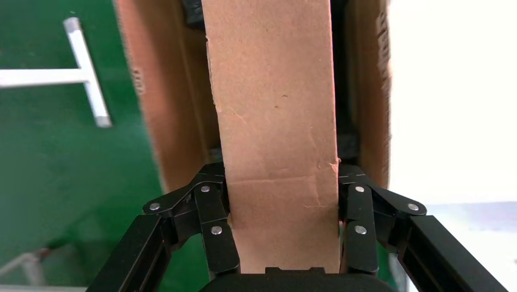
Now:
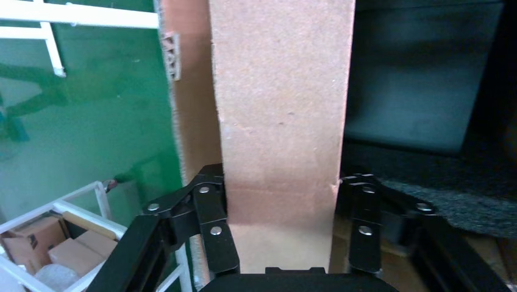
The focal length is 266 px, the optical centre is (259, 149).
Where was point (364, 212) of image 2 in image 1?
on the gripper
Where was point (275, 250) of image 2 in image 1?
hidden
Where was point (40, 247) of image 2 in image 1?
out of view
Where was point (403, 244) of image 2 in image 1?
on the gripper
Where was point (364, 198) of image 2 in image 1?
on the gripper
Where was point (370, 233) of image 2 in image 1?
on the gripper
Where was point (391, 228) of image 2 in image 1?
on the gripper
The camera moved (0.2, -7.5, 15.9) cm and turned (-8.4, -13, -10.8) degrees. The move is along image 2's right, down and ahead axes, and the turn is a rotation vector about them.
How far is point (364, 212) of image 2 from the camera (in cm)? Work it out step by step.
In image 1: it moves with the camera, so can't triangulate
Depth by eye ≈ 10.7 cm
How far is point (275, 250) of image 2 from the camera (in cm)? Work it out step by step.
In image 1: hidden, so can't triangulate
Depth by eye ≈ 13.8 cm
